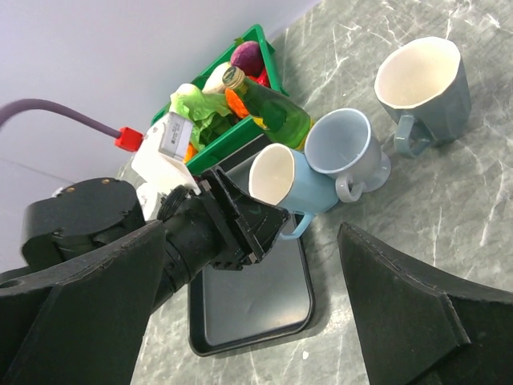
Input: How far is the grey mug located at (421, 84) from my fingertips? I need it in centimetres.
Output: 30.8 centimetres
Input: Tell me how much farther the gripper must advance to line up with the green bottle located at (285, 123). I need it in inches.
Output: 11.2 inches
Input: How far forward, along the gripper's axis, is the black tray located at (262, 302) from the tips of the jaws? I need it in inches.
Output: 3.6 inches
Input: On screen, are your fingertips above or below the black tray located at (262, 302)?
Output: above
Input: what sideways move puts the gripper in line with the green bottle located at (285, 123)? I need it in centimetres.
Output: right by 3.6 centimetres
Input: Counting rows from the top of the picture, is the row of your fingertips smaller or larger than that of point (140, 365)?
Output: smaller
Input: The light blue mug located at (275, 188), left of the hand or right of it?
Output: right
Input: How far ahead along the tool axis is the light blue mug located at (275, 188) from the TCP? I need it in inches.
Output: 6.8 inches
